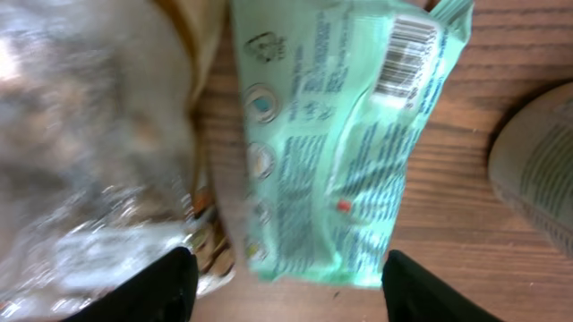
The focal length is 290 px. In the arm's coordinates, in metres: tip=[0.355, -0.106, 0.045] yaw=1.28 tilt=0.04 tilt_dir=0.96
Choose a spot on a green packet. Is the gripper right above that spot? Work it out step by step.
Green packet: at (346, 62)
Going straight down, the gripper lands at: (283, 225)
Gap right in the picture ~ 0.020 m
Gap up in the picture ~ 0.060 m
Picture right, in the arm's axes = (cos(yaw), sin(yaw)) = (cos(1.28), sin(1.28)) = (0.287, 0.958)
Picture up, in the arm's axes = (-sin(yaw), cos(yaw)) = (-0.958, 0.287)
Move = gap right * picture right + gap up * picture up = 0.020 * (0.287, 0.958) + 0.060 * (-0.958, 0.287) = (-0.052, 0.036) m
Goal = tip + move = (0.355, -0.106) + (-0.052, 0.036) = (0.303, -0.070) m
Distance to move = sqrt((-0.052)**2 + 0.036**2) = 0.063 m
Lined up (within 0.02 m)? 0.063 >= 0.02, so no
